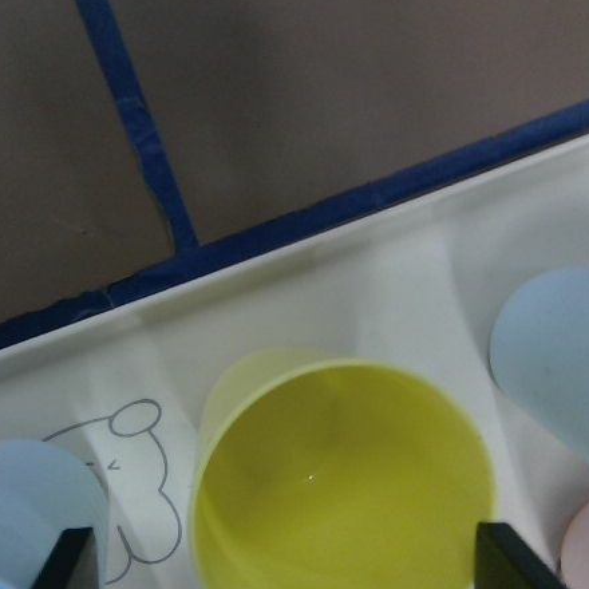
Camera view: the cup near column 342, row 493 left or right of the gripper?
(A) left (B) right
B

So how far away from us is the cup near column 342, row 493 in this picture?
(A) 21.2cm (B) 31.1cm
A

